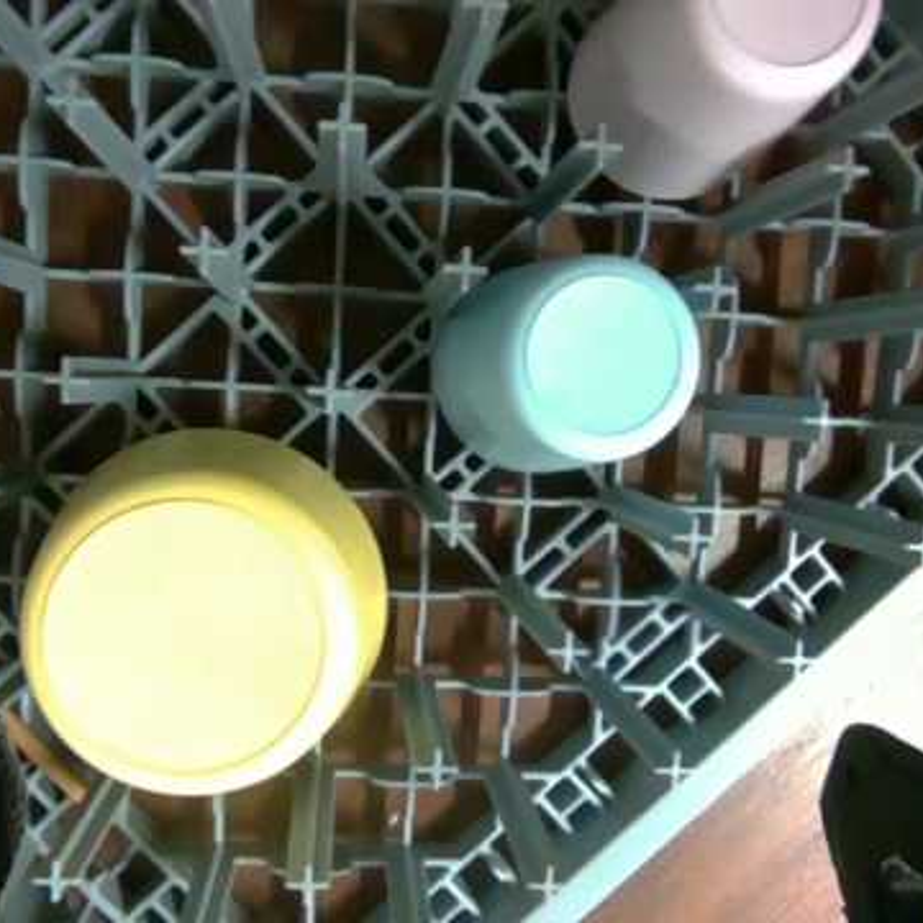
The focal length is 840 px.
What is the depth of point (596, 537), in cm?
33.1
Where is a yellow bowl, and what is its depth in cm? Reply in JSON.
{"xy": [203, 590], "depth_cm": 23.9}
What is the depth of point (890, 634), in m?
0.33
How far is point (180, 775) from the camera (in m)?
0.24
